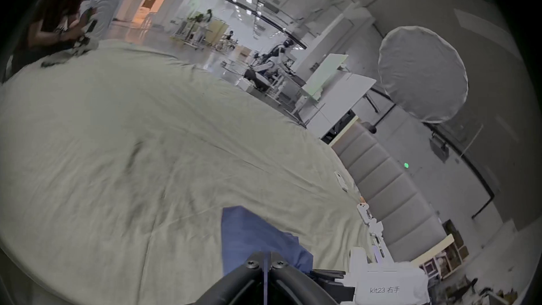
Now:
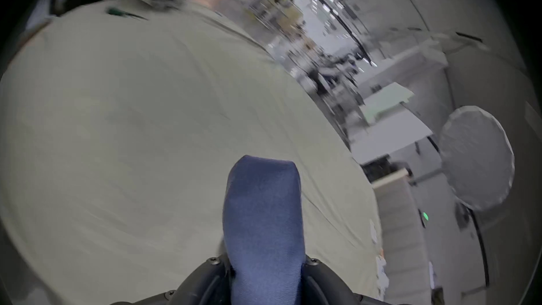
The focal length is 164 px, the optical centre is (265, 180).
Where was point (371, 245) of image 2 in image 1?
[343, 193]
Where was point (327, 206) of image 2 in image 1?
[252, 152]
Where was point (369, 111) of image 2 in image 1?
[313, 87]
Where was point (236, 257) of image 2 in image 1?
moved
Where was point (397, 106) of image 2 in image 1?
[337, 73]
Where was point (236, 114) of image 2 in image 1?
[132, 95]
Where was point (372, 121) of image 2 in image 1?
[319, 96]
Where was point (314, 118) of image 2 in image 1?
[233, 94]
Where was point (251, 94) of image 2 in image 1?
[151, 83]
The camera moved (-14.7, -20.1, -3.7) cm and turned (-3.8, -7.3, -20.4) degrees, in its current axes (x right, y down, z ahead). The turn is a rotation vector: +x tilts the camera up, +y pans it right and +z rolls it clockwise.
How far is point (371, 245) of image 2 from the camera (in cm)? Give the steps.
In image 1: (343, 193)
Lens distortion: too large to triangulate
Depth ≈ 80.3 cm
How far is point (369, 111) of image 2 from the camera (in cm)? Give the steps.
In image 1: (313, 87)
Lens distortion: too large to triangulate
Depth ≈ 328.9 cm
